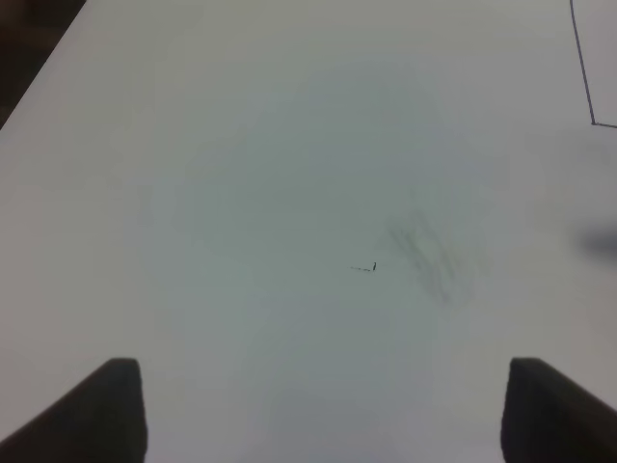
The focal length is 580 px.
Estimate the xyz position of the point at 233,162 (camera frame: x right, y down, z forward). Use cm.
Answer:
(-5.7, -5.0, 44.9)

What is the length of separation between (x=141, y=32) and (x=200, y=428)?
0.360 metres

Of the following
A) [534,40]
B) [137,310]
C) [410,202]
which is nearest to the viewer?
[137,310]

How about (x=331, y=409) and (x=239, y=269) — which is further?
(x=239, y=269)

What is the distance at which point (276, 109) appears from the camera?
0.482 metres

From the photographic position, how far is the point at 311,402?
13.68 inches

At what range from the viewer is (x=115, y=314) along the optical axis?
0.375 m

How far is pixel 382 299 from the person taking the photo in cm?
38.7

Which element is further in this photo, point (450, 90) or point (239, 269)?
point (450, 90)

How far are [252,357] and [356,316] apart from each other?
0.072 m

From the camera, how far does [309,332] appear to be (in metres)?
0.373

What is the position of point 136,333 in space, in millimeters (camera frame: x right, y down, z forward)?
(-107, 66, 369)

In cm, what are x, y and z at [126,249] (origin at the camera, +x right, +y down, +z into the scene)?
(-12.4, 1.4, 40.2)

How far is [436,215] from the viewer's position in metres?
0.427

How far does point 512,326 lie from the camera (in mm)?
380

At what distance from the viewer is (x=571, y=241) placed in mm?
418

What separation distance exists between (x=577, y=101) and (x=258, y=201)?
0.286 m

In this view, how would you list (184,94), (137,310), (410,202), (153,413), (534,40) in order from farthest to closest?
1. (534,40)
2. (184,94)
3. (410,202)
4. (137,310)
5. (153,413)

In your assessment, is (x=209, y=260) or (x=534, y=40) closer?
(x=209, y=260)

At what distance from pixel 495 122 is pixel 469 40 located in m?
0.103

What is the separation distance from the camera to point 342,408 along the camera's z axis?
34.6cm

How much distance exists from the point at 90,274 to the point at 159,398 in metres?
0.100
